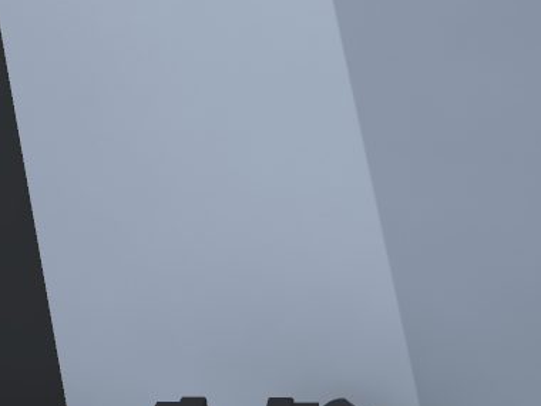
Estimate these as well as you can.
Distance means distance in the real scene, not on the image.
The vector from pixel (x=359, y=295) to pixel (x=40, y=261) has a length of 3.5 inches.
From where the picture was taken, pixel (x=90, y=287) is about 5.6 inches away.
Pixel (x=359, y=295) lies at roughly 5.1 inches from the camera.
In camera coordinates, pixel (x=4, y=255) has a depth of 5.7 inches.
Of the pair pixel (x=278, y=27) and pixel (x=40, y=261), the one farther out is pixel (x=40, y=261).
